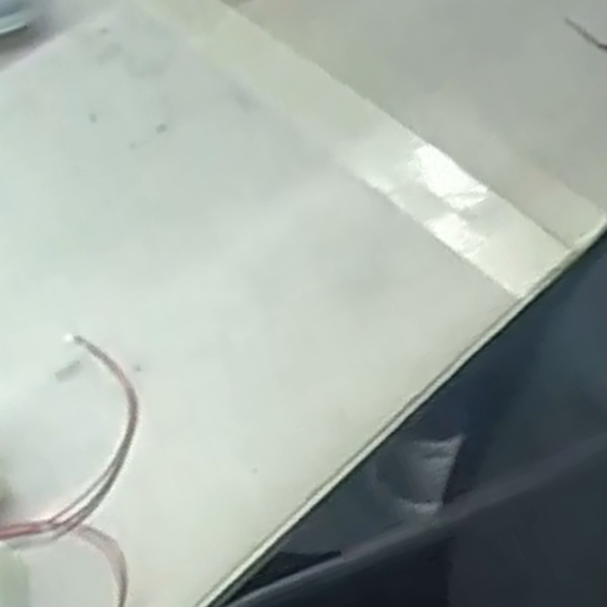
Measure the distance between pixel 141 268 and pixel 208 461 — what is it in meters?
0.07

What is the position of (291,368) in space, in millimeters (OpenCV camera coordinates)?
(-4, 20, 334)

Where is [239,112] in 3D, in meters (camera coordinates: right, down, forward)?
(-0.023, -0.069, 0.389)

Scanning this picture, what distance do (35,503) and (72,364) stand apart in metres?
0.05

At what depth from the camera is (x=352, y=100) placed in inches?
15.64

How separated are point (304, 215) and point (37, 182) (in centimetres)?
9.1

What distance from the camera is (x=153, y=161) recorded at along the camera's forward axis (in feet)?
1.22

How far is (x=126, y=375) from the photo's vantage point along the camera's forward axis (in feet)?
1.05

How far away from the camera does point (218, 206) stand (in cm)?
36.3

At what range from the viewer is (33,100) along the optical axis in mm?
375

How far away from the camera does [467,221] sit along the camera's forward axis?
0.38 metres

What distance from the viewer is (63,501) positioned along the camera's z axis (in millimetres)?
291

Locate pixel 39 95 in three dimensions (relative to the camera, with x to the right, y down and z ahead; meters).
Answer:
(-0.094, -0.074, 0.377)

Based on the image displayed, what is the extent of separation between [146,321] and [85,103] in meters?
0.09

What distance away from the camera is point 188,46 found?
0.41 meters

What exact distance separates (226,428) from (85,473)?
0.04m

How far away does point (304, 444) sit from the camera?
31.9cm

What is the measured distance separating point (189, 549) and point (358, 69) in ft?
0.65
